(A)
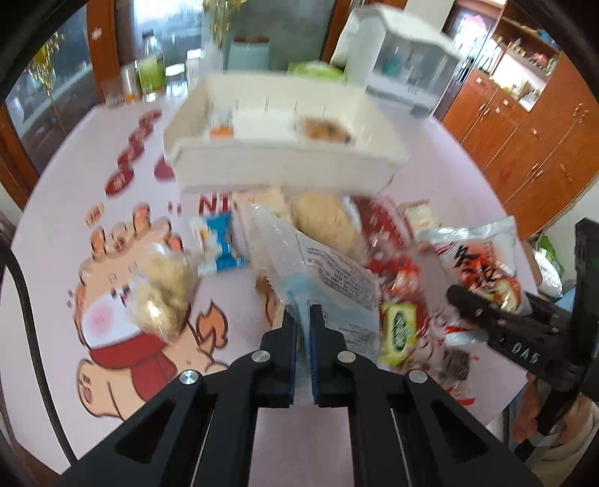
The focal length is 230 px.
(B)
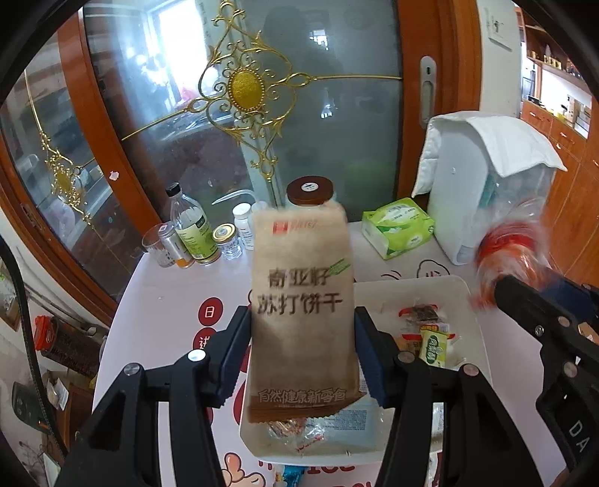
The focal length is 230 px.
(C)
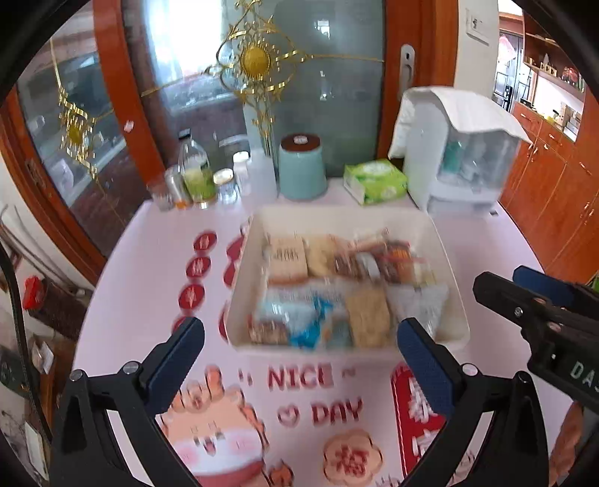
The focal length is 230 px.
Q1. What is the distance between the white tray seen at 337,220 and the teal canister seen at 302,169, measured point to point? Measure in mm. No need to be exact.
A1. 155 mm

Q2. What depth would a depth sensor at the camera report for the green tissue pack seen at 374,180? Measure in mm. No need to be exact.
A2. 481 mm

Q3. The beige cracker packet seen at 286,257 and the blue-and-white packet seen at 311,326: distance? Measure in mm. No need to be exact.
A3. 131 mm

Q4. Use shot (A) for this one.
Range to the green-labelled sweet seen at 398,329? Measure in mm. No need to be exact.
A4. 228 mm

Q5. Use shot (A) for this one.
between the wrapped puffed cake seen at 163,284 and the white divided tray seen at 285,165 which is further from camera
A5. the white divided tray

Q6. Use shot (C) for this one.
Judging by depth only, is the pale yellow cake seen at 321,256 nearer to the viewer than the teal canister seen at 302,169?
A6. yes

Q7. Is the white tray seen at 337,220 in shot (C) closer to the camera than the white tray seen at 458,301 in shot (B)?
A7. no

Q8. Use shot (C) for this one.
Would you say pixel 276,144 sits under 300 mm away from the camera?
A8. no

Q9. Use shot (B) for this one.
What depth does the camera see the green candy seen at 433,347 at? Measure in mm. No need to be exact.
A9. 260 mm

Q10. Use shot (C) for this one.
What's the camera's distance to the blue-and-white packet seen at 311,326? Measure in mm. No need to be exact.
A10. 298 mm

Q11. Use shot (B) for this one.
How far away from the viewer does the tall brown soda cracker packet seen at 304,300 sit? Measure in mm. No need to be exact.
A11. 118 mm

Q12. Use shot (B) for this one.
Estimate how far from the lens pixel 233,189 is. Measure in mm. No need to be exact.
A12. 495 mm

